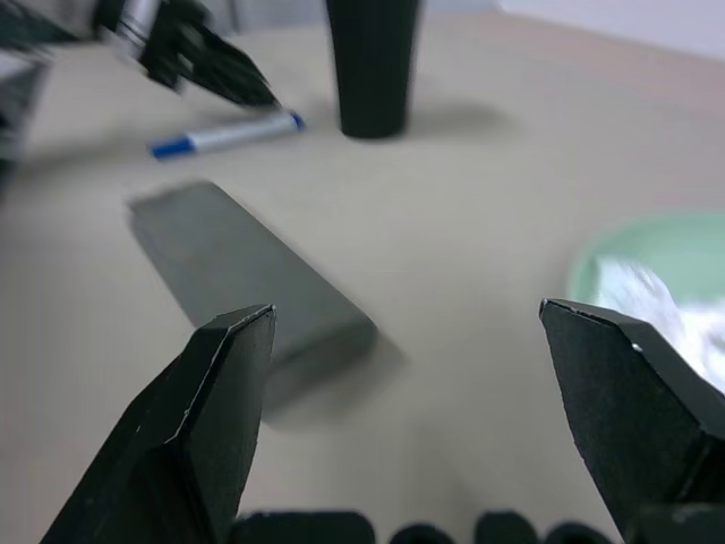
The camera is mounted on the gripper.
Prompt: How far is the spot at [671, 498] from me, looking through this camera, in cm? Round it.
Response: roughly 6 cm

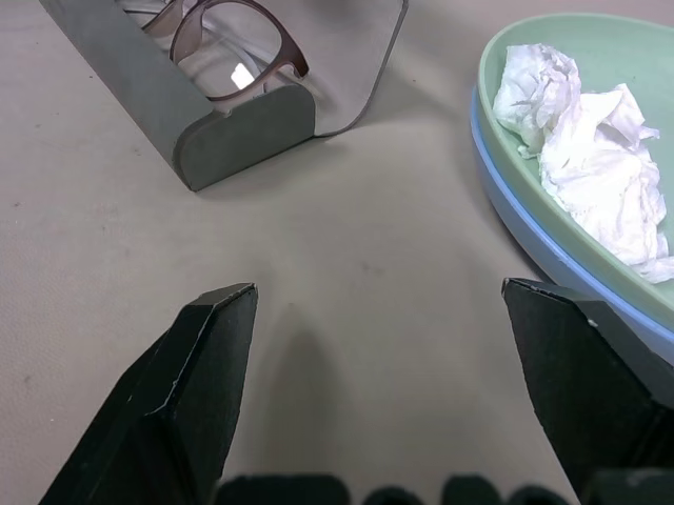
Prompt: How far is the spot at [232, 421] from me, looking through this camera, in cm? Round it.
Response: roughly 8 cm

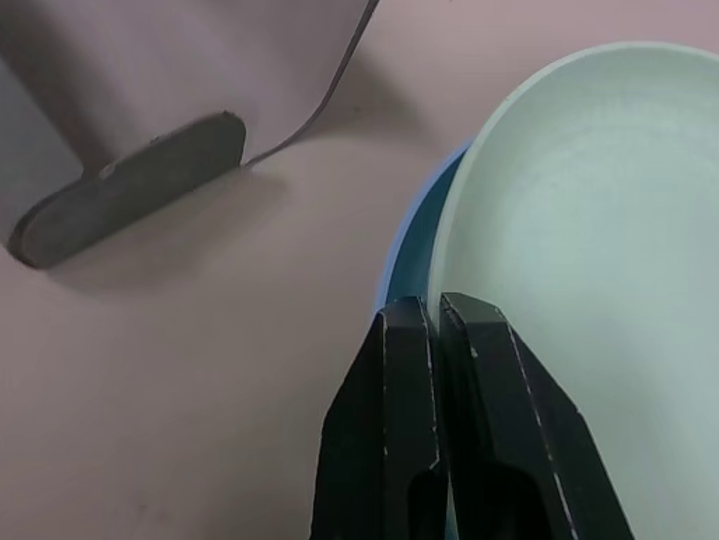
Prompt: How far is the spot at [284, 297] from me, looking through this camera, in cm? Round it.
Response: roughly 14 cm

